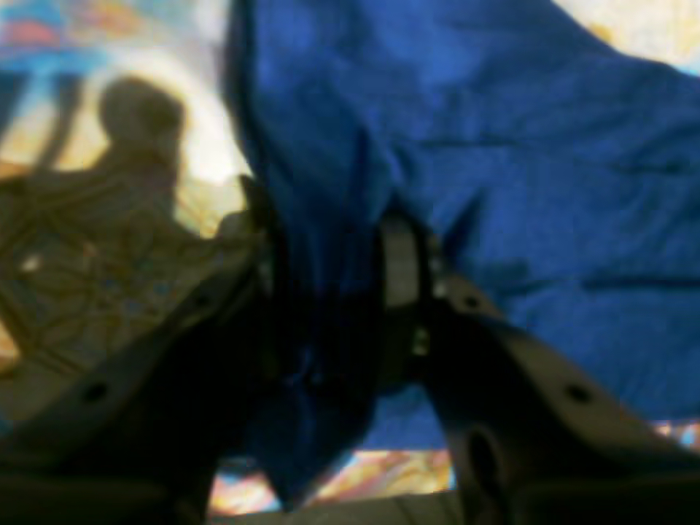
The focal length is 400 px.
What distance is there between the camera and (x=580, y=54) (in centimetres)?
11.8

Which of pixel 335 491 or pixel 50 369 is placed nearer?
pixel 50 369

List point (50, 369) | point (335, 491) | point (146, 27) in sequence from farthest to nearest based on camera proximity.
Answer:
point (335, 491) → point (50, 369) → point (146, 27)

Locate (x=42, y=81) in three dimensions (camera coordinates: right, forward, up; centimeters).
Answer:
(-6.4, 8.1, 3.8)

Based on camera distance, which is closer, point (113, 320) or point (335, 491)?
point (113, 320)

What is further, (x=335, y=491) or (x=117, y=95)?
(x=335, y=491)

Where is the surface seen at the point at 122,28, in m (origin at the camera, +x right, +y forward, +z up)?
(-0.048, 0.082, 0.049)

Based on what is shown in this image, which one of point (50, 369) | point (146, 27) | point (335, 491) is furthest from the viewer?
point (335, 491)

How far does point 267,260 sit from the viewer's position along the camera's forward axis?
96 millimetres

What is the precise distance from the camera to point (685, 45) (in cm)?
13.7

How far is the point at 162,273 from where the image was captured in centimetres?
10.5

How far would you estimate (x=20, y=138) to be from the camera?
0.084 metres

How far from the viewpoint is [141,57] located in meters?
0.085

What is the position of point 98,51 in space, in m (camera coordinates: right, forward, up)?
(-0.053, 0.082, 0.044)

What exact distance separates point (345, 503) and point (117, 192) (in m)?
0.142

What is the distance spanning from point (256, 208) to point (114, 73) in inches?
1.61

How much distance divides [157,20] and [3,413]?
10.8cm

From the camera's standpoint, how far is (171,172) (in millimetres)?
96

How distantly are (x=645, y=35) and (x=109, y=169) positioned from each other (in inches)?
6.57

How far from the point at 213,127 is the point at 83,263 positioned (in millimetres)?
47

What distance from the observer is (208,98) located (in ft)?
0.305

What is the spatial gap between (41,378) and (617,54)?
7.67 inches

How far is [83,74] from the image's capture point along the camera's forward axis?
0.272 ft
